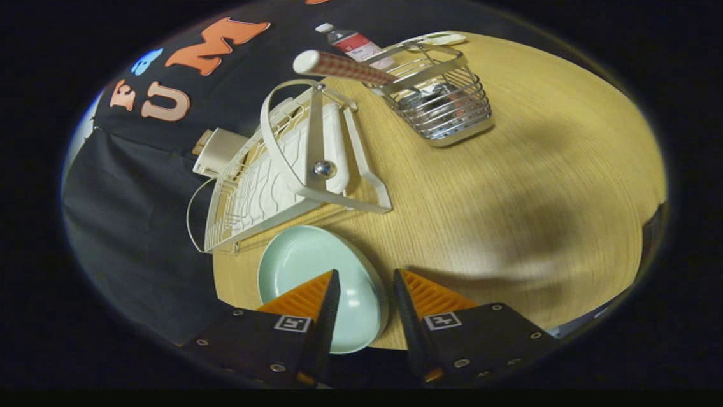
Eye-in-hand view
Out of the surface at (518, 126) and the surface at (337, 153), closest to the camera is the surface at (518, 126).
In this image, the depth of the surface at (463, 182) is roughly 18 cm.
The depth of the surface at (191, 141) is 68 cm.
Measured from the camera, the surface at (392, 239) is 21 cm away.
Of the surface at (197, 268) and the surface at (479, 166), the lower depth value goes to the surface at (479, 166).
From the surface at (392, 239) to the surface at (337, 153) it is 15 cm.
